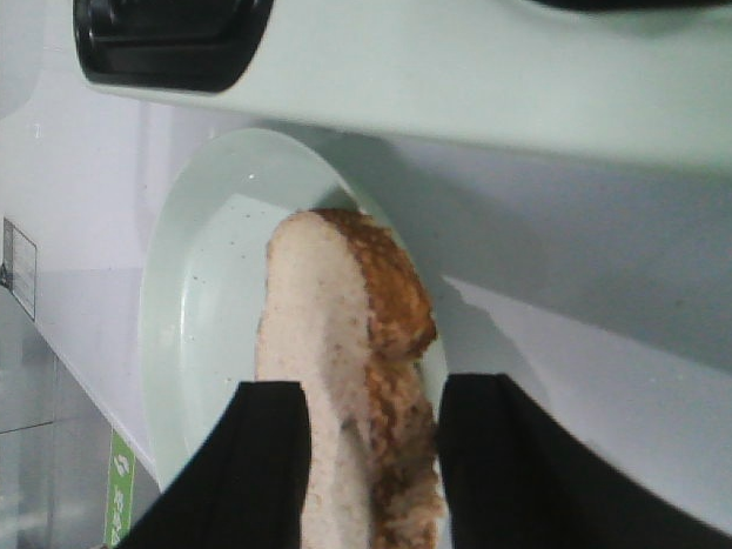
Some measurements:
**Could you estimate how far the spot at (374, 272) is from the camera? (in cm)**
13.4 cm

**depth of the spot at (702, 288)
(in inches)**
4.8 in

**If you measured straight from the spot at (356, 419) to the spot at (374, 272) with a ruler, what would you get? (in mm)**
34 mm

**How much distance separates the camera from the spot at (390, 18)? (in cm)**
10.0 cm

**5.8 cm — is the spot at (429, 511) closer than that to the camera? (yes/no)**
No

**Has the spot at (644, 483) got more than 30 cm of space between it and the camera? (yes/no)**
No

